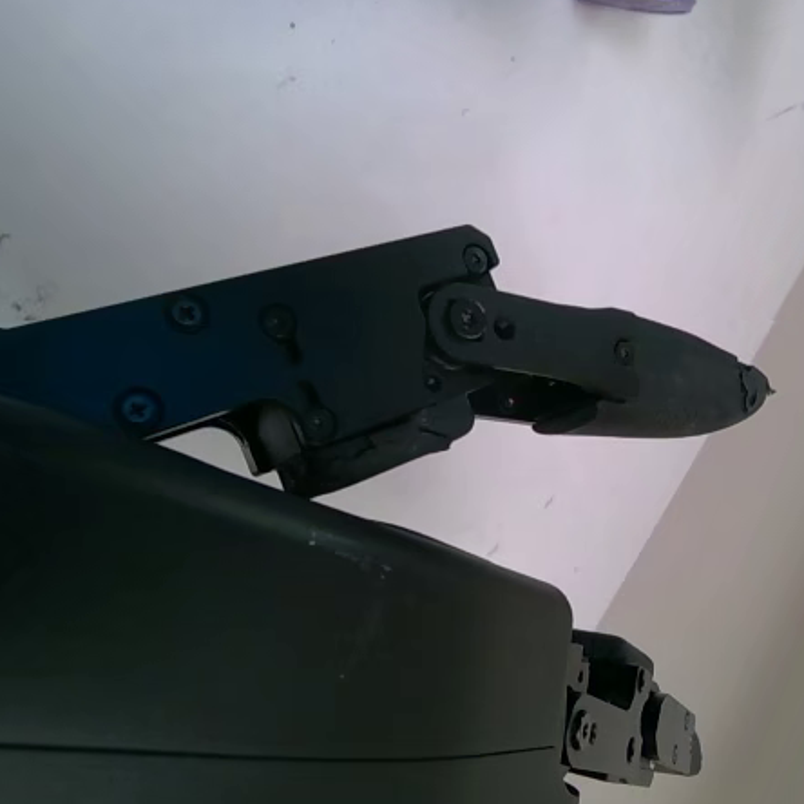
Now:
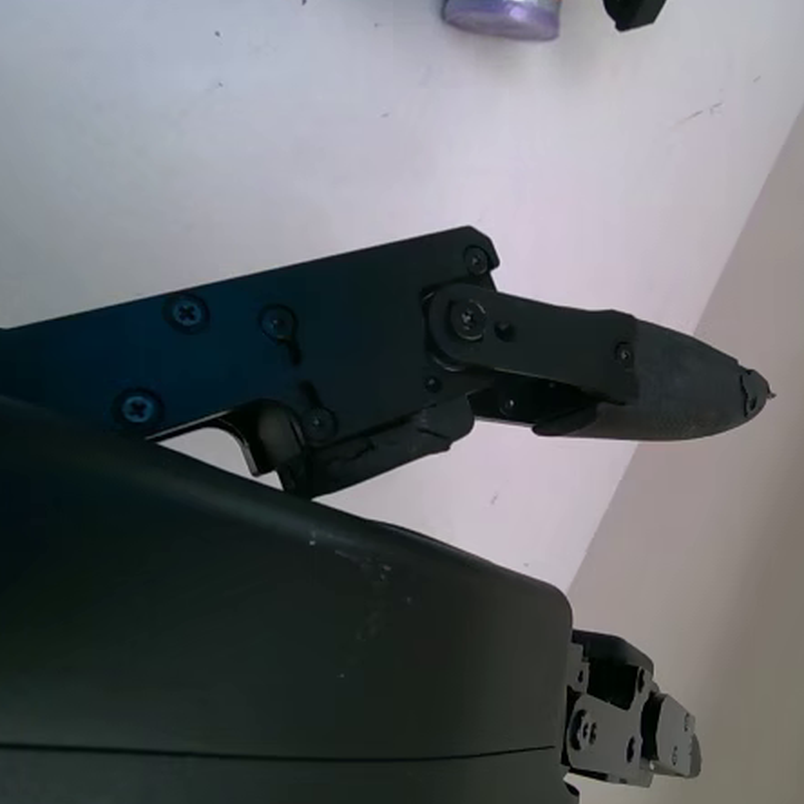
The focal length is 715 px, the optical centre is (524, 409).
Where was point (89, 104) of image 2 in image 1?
[156, 97]
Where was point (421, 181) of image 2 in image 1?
[495, 179]
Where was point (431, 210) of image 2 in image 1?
[504, 210]
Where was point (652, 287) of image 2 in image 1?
[727, 288]
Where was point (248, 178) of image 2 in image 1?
[317, 176]
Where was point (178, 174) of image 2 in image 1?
[244, 172]
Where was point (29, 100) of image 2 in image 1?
[95, 94]
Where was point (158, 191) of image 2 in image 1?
[223, 189]
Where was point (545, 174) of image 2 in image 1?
[625, 172]
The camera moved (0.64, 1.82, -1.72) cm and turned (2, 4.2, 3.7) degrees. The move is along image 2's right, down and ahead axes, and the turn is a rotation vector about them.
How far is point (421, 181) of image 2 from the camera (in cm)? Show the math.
In image 1: (495, 179)
Lens distortion: small
With the camera's turn undone = (495, 179) rotated by (-2, -4.2, -3.7) degrees = (429, 209)
Parallax in y = 209 - 181 = 28 px
Pixels from centre = 209 - 409 = -200 px
Depth = (focal length * move down - pixels from centre * move ahead) / parallax = (715 * 1.82 - (-200) * (-1.72)) / 28 = (1301.3 - 344) / 28 = 957.3 / 28 = 34.2 cm
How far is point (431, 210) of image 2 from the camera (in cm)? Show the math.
In image 1: (504, 210)
Lens distortion: small
With the camera's turn undone = (504, 210) rotated by (-2, -4.2, -3.7) degrees = (440, 239)
Parallax in y = 239 - 210 = 29 px
Pixels from centre = 239 - 409 = -170 px
Depth = (focal length * move down - pixels from centre * move ahead) / parallax = (715 * 1.82 - (-170) * (-1.72)) / 29 = (1301.3 - 292.4) / 29 = 1008.9 / 29 = 34.8 cm
